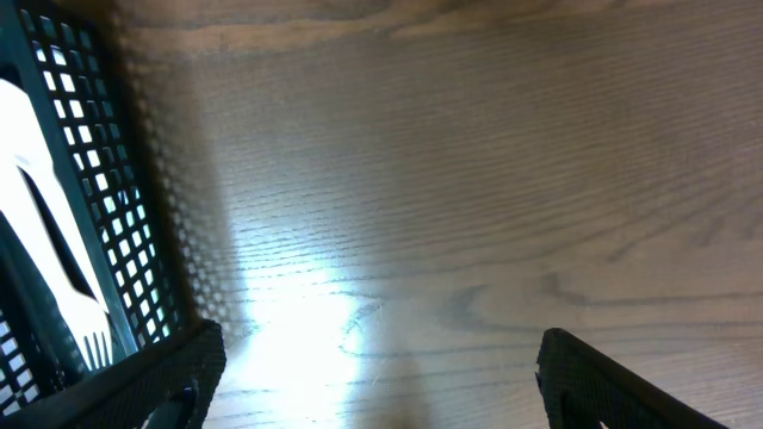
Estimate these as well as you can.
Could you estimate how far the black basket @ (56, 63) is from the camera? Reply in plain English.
The estimated depth of the black basket @ (56, 63) from the camera is 17.4 centimeters.
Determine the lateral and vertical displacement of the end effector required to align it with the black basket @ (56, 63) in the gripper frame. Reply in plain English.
You point straight at the black basket @ (56, 63) after moving 14.7 centimeters to the left and 6.0 centimeters up.
